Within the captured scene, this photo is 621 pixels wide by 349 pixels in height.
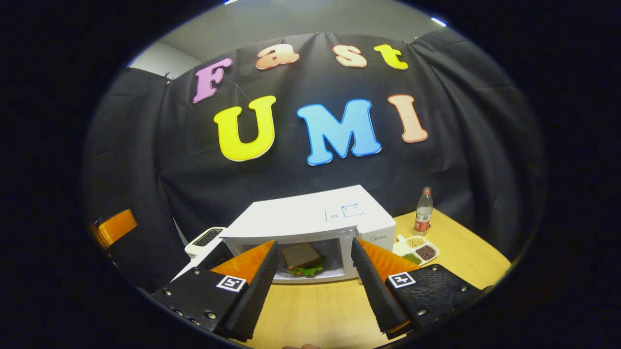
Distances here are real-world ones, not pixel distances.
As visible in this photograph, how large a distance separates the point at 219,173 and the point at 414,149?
96.8 centimetres

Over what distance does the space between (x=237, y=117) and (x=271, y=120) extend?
175mm

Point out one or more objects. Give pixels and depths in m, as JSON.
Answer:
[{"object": "white microwave", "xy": [310, 220], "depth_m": 0.375}]

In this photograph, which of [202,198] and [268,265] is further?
[202,198]

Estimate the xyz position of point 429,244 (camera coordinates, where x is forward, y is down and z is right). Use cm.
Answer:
(38.5, 27.1, 42.0)

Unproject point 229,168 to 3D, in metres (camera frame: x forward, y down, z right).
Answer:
(0.651, -0.046, -0.380)

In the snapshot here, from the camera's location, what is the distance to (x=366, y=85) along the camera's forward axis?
2.003 feet

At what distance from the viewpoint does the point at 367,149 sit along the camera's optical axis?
0.666 meters

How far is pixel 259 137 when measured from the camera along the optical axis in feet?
2.062

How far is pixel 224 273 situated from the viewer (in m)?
0.075

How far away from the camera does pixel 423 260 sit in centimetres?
32.8

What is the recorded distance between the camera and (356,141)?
660 mm

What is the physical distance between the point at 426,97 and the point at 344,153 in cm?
67.2

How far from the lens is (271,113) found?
61.9cm

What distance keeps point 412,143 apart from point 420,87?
1.397ft

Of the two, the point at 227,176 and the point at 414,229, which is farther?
the point at 227,176

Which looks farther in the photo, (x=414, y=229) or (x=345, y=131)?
(x=345, y=131)

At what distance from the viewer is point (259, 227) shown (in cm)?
37.8
